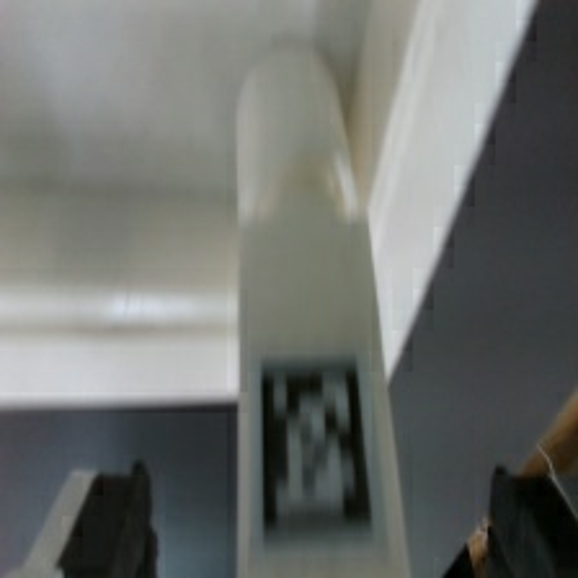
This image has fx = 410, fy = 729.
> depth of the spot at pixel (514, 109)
142 mm
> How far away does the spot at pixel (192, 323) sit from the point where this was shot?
128 mm
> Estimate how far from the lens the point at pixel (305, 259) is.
94 mm
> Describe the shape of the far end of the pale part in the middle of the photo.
It is rounded, like a cylinder.
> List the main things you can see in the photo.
A pale post-like part with a black-and-white marker, a white panel with raised edges, a dark surface, and dark gripper tips at the lower edges.
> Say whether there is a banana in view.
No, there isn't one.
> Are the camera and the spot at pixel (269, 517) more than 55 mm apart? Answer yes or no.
yes
